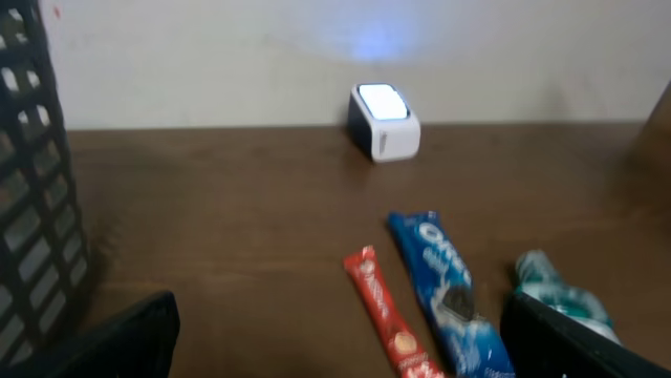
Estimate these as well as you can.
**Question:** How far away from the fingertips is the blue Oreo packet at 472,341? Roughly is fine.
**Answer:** about 8in

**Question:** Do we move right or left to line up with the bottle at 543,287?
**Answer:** right

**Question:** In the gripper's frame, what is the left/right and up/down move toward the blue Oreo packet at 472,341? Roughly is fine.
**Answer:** 4in right; 6in down

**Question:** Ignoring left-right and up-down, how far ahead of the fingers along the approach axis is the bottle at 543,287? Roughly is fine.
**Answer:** about 6in

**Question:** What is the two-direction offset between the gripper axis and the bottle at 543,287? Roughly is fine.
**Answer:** 7in right; 5in down

